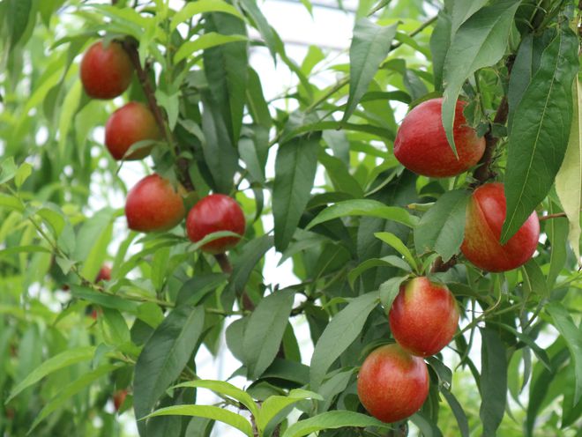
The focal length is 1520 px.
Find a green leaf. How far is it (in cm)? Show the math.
Pixel: (540, 131)
Edge pixels: (506, 240), (568, 29)
Size in pixels = √((568 - 506)² + (240 - 29)²) = 220 px
Physical size ≈ 15.1 cm
Depth = focal length × physical size / size in pixels = 1520 × 15.1 / 220 = 104.3 cm
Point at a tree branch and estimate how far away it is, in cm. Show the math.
Pixel: (491, 139)
Edge pixels: (477, 185), (514, 56)
Size in pixels = √((514 - 477)² + (185 - 56)²) = 134 px
Physical size ≈ 10.1 cm
Depth = focal length × physical size / size in pixels = 1520 × 10.1 / 134 = 114.6 cm
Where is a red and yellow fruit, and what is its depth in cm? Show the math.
Pixel: (434, 142)
Edge pixels: (398, 132), (482, 153)
Size in pixels = √((482 - 398)² + (153 - 132)²) = 87 px
Physical size ≈ 6.4 cm
Depth = focal length × physical size / size in pixels = 1520 × 6.4 / 87 = 111.8 cm
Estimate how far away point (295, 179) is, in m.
1.35
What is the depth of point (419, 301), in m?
1.14
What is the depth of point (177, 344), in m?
1.33
